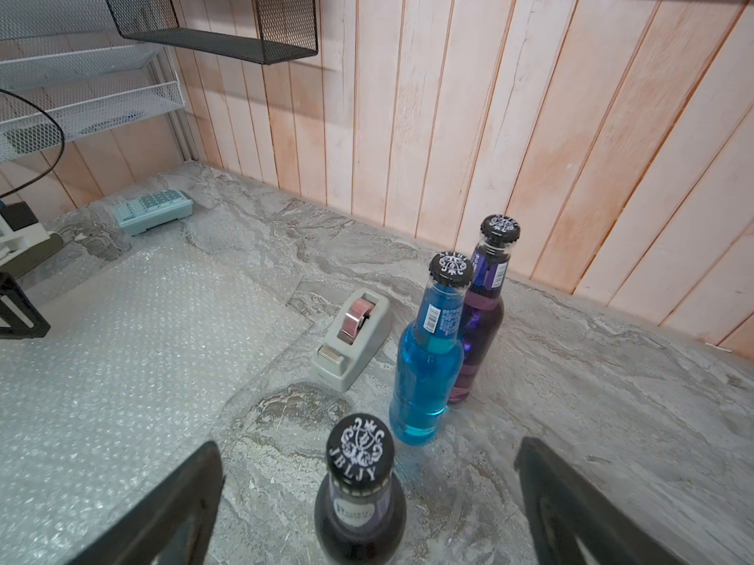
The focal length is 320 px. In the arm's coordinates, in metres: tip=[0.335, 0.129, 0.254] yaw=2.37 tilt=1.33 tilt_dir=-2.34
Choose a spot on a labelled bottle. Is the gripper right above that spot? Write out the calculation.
Labelled bottle: at (359, 518)
Going straight down, the gripper lands at: (374, 508)
Offset right in the image ≈ -0.006 m
Offset up in the image ≈ 0.002 m
Image right, in the arm's axes = (cos(yaw), sin(yaw)) = (cos(2.37), sin(2.37)) = (-0.717, 0.697)
Image up, in the arm's axes = (-sin(yaw), cos(yaw)) = (-0.697, -0.717)
Move = offset right × image right + offset up × image up = -0.006 × (-0.717, 0.697) + 0.002 × (-0.697, -0.717) = (0.003, -0.006) m
New position = tip + move = (0.335, 0.129) + (0.003, -0.006) = (0.338, 0.123) m
Distance to move = √(0.003² + (-0.006)²) = 0.007 m
Lined up (within 0.02 m)? 0.007 < 0.02, so yes
